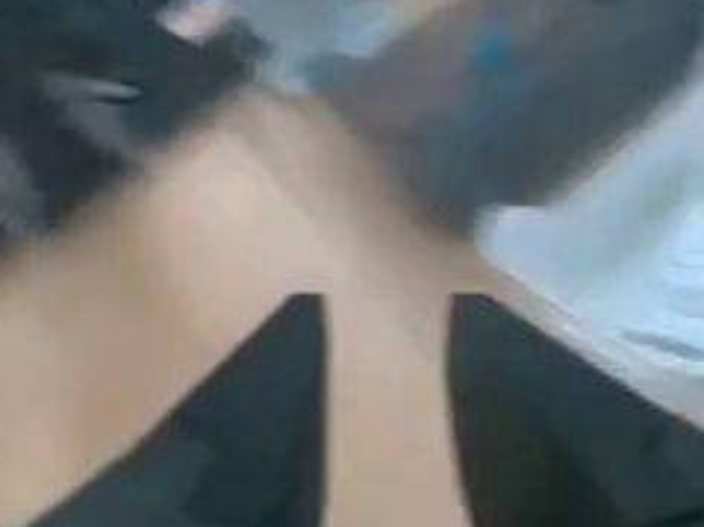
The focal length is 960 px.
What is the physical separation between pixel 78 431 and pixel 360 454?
0.188 m

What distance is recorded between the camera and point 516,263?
39.1 cm

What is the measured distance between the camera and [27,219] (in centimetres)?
72.9

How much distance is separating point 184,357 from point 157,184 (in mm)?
184

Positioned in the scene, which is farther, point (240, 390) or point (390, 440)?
point (390, 440)

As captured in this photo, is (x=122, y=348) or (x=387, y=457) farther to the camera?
(x=122, y=348)

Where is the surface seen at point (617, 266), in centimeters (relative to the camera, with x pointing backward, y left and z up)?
(-44.5, -12.0, 0.0)

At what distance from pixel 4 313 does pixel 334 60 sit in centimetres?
29.3

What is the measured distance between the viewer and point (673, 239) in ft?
1.417

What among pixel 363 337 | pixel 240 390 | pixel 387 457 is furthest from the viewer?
pixel 363 337

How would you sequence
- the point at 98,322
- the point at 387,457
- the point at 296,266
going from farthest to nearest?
the point at 98,322 → the point at 296,266 → the point at 387,457

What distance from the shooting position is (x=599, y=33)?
51.2 cm

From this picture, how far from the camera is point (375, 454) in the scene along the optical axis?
45.3 centimetres

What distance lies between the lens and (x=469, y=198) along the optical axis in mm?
516

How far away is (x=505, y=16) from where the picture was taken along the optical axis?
591 millimetres

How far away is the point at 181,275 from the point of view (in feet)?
1.995

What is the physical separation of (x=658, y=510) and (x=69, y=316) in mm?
605

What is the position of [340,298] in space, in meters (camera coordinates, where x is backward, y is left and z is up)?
(-0.531, 0.007, -0.018)

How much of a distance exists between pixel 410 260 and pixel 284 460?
1.506ft

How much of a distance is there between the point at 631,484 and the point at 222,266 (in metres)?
0.539

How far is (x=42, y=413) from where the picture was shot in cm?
57.6

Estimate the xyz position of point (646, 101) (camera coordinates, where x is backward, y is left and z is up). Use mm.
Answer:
(-531, -162, 90)

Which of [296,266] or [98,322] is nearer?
[296,266]
